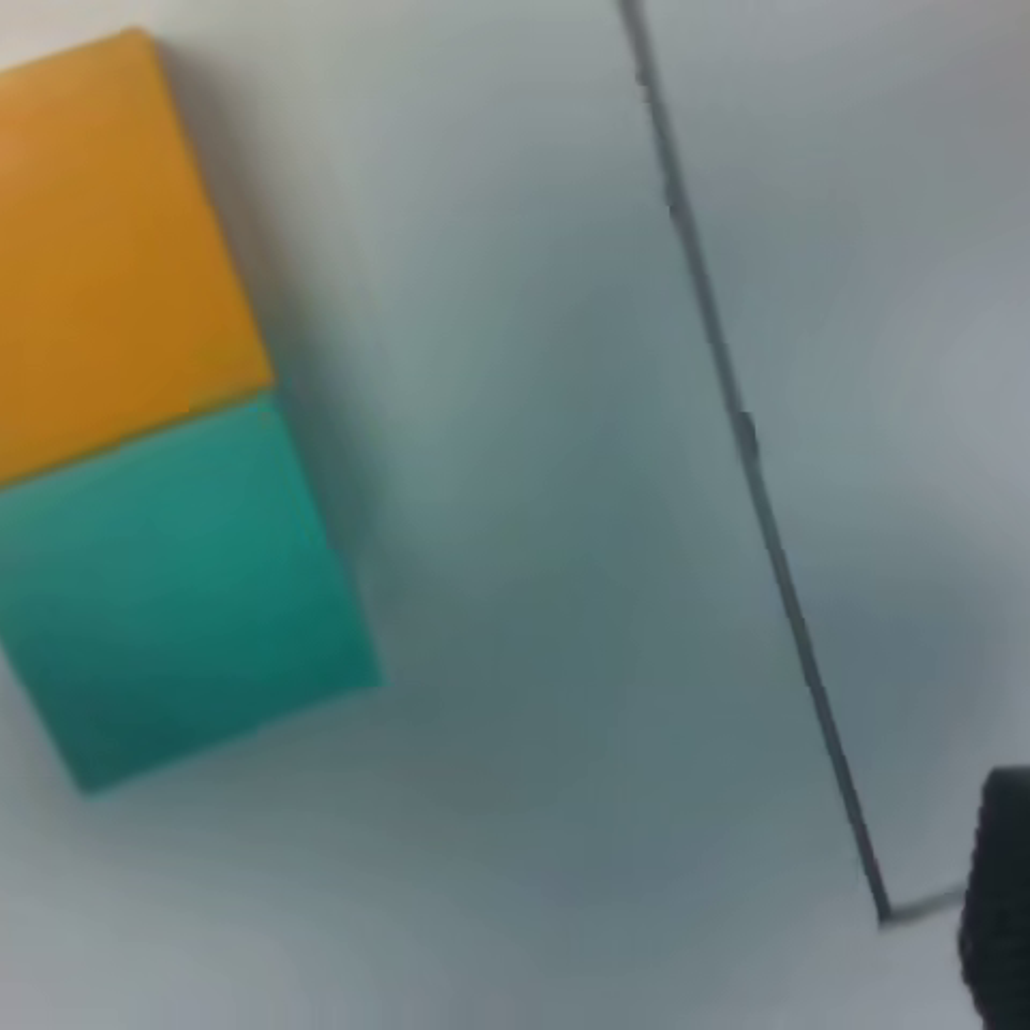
- width of the teal cube at (159, 584) in scene: 0.042 meters
